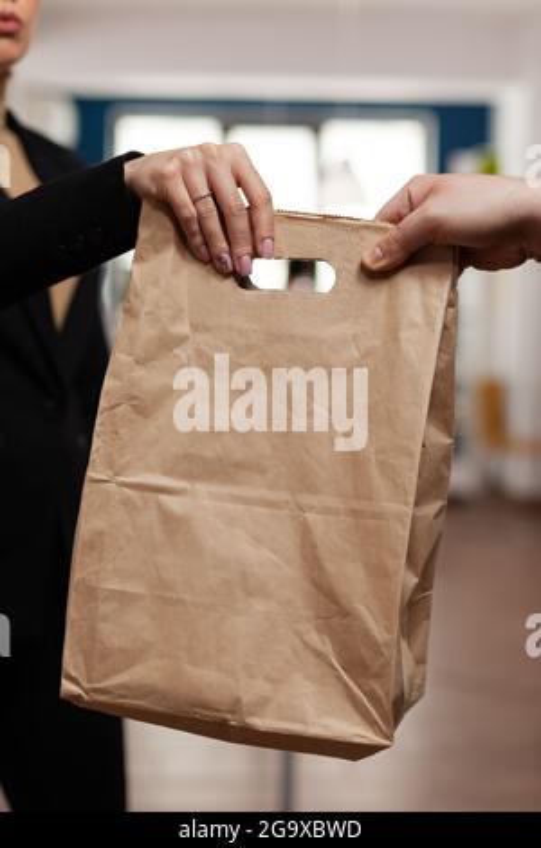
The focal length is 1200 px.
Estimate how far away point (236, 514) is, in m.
0.858
